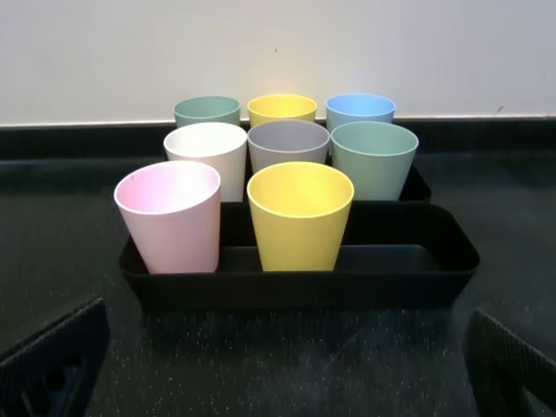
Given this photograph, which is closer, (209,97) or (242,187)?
(242,187)

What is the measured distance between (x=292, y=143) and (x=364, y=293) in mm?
169

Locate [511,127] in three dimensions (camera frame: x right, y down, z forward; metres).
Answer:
(0.294, -0.102, 0.480)

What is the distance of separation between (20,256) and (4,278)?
0.03 meters

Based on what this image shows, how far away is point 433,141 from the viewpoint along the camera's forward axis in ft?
1.60

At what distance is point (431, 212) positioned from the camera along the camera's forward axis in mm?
317

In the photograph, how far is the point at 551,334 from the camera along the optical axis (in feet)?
0.86

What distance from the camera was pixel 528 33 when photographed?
0.43 m

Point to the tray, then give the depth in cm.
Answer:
[412,250], 33.5 cm

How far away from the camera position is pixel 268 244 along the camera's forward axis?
0.26 metres

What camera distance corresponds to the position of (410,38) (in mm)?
432

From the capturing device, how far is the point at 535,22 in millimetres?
428

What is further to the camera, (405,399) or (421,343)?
(421,343)

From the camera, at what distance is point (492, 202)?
40.2 centimetres

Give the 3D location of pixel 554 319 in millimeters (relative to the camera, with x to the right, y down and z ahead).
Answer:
(198, 79, 273)

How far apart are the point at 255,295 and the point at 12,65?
41.5 cm

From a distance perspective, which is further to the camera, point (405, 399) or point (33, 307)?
point (33, 307)

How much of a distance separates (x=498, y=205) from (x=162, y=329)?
350 mm
